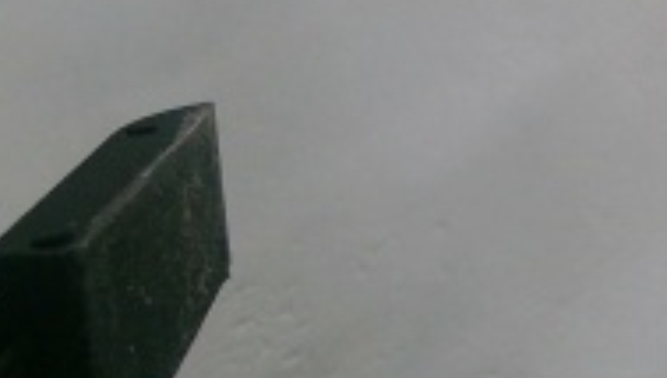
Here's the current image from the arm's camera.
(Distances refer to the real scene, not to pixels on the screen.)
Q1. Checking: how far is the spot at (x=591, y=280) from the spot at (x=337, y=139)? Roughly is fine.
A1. 64 millimetres

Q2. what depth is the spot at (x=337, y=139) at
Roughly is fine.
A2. 174 millimetres

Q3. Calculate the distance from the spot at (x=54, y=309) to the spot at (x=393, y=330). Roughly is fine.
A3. 90 millimetres

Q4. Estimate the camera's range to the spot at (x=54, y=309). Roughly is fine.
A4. 77 millimetres

